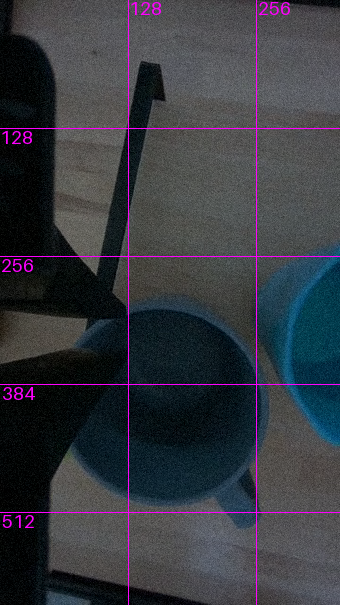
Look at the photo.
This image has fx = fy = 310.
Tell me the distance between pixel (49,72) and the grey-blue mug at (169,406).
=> 18.1 centimetres.
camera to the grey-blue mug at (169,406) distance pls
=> 19.1 centimetres.
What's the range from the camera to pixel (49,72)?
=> 3.5 centimetres.
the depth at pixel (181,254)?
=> 20.6 centimetres.
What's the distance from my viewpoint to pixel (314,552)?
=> 37.6 centimetres.
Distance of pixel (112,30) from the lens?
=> 32.6 centimetres.
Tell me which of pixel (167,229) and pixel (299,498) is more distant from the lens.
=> Pixel (299,498).
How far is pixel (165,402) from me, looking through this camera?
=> 19.3 centimetres.
